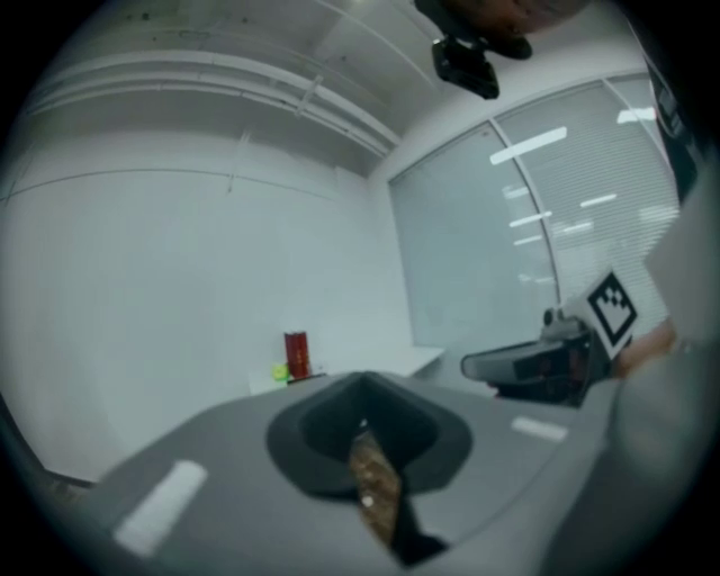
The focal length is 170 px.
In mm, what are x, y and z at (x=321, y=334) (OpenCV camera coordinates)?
(-290, 338, 1184)

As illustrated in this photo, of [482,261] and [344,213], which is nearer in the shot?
[482,261]

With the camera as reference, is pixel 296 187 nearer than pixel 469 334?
No

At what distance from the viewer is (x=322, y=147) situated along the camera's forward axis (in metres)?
1.471

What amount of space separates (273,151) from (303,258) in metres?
1.004

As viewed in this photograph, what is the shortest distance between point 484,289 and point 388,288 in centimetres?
81.9

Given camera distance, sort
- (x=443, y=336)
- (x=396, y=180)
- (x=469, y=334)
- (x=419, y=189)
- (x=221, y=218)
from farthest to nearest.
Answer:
(x=396, y=180), (x=419, y=189), (x=443, y=336), (x=469, y=334), (x=221, y=218)

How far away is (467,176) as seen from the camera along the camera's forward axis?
999mm

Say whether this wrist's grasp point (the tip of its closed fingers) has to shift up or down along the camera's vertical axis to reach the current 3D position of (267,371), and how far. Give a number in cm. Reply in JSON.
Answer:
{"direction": "down", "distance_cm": 46.5}

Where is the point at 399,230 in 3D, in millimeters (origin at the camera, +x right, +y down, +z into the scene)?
(353, -532, 1485)

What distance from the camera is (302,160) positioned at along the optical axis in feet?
4.237

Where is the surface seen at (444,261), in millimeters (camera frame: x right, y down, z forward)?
(625, -199, 1187)

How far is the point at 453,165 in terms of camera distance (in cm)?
106.4

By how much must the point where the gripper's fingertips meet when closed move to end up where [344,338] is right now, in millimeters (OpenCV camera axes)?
(-138, 343, 1194)

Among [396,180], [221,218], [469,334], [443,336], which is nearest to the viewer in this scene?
[221,218]

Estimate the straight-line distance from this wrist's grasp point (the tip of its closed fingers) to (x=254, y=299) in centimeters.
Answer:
105.9

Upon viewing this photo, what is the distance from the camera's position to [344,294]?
4.491 feet

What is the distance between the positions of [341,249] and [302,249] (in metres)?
0.352

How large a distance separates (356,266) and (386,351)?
77.5 centimetres

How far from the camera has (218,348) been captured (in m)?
0.761

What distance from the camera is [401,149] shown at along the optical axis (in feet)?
4.683

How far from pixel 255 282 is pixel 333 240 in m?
0.704

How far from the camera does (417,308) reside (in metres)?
1.365

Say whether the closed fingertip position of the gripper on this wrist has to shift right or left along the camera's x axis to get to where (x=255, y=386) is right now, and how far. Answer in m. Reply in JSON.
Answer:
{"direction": "left", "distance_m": 0.591}

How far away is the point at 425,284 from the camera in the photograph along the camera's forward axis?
1.310 metres

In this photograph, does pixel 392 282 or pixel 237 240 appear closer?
pixel 237 240

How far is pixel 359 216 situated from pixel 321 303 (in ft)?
3.145
